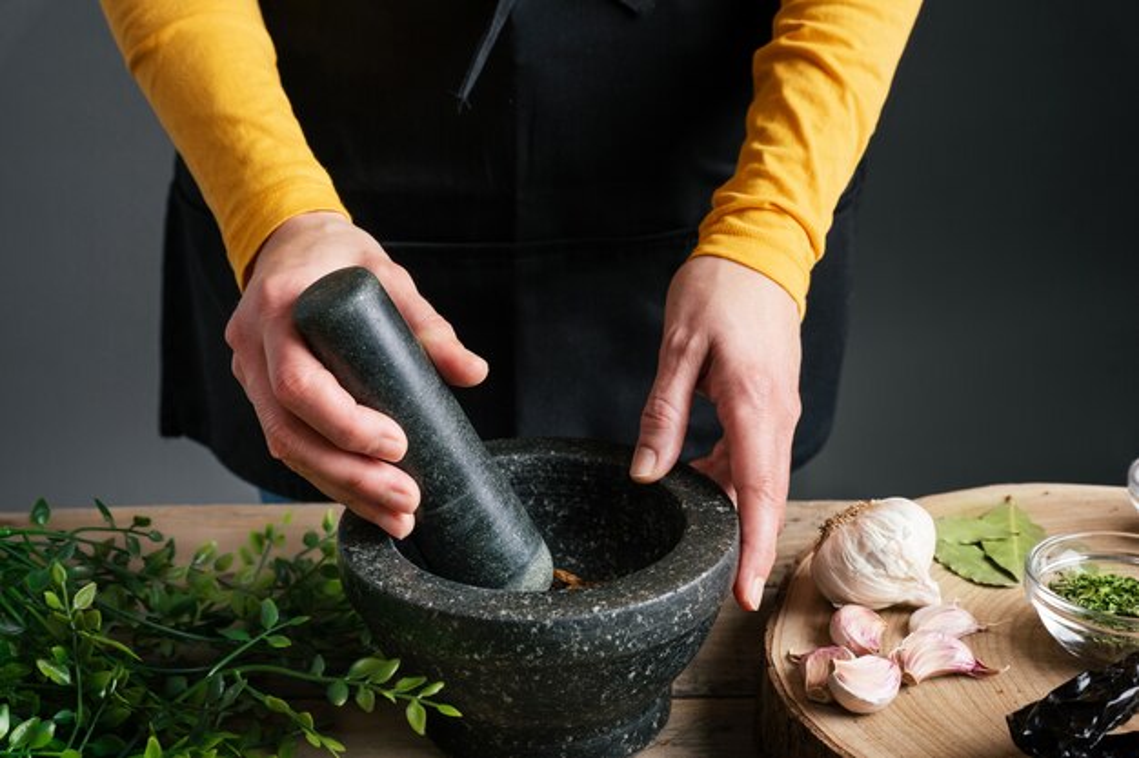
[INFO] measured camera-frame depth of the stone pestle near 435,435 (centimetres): 91.7
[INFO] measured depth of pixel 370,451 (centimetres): 90.0
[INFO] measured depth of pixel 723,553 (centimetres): 90.1
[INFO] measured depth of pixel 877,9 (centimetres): 103.5
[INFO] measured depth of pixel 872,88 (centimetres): 104.1
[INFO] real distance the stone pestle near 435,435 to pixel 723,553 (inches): 5.1
